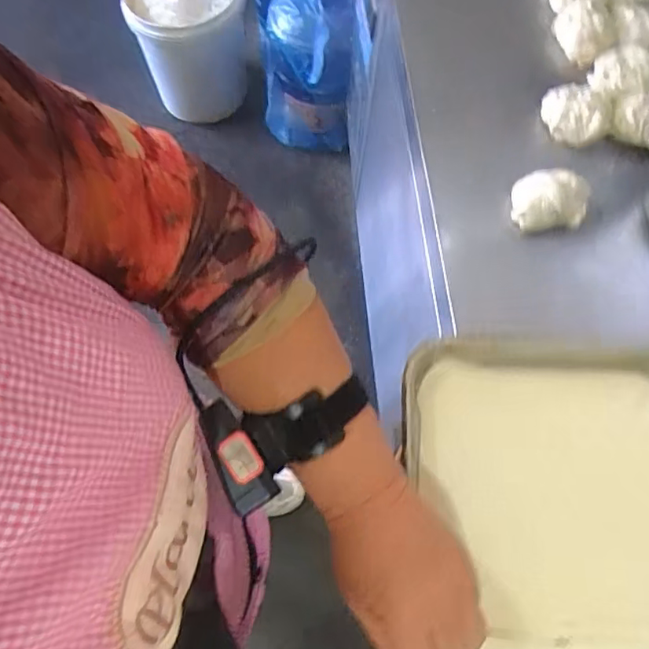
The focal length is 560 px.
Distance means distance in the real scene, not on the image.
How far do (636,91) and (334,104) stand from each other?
87.4 centimetres

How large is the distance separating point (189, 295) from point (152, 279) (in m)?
0.028

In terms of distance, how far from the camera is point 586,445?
0.433 meters

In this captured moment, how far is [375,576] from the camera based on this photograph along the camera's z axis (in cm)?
32.5

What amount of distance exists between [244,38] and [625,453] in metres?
1.426

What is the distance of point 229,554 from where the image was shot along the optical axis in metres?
0.384

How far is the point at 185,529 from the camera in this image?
293mm

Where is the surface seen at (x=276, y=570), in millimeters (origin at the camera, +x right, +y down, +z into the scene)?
(-103, 523, 1209)

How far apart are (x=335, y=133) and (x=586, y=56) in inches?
33.80

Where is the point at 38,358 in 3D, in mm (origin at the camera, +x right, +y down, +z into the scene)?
(-105, 13, 202)

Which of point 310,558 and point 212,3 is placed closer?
point 310,558

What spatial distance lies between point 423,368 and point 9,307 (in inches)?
12.35

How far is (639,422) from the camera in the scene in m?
0.431

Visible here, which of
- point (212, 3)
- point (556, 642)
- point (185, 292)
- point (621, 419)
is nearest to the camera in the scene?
point (185, 292)

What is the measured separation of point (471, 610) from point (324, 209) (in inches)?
60.09

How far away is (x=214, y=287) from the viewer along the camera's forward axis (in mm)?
324

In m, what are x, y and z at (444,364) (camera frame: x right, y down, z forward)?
(0.092, 0.031, 0.444)

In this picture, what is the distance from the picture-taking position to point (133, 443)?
0.238 m

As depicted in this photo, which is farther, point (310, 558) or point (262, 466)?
point (310, 558)

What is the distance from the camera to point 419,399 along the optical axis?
0.443m

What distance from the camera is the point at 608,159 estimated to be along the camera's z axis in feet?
2.230

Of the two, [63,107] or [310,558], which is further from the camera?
[310,558]

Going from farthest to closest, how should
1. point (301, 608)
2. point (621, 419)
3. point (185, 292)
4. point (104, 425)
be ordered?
point (301, 608) → point (621, 419) → point (185, 292) → point (104, 425)
